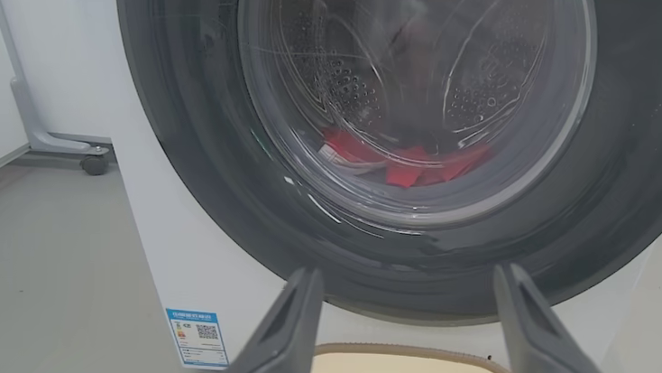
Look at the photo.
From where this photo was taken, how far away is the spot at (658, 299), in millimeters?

About 713mm.

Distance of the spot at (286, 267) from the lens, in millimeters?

That's 408mm.

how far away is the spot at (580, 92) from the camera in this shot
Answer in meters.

Looks like 0.339m.

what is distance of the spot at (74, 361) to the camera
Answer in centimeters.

It's roughly 63.5cm from the lens.

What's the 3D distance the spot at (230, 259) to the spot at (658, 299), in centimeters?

The distance is about 73.9cm.

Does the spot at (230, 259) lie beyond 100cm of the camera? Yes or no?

No

